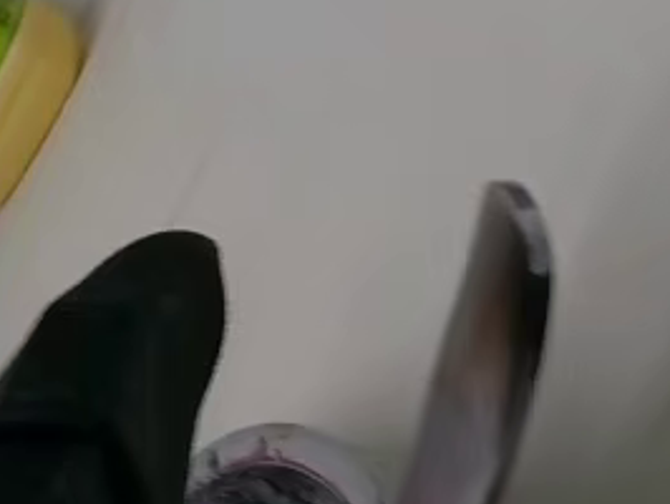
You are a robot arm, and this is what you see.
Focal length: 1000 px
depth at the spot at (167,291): 91 mm.
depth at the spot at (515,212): 72 mm.
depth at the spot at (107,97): 484 mm.
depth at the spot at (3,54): 541 mm.
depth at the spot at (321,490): 142 mm.
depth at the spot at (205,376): 98 mm.
